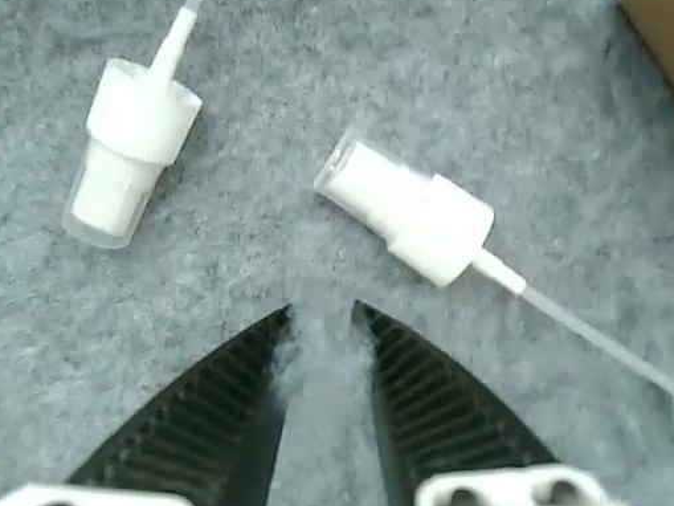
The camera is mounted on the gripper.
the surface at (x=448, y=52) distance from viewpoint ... 15.0 centimeters
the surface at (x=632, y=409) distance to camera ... 17.4 centimeters
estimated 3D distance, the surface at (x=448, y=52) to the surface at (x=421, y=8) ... 1.3 centimeters
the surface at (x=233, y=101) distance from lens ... 15.1 centimeters
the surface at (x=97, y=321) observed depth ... 16.4 centimeters
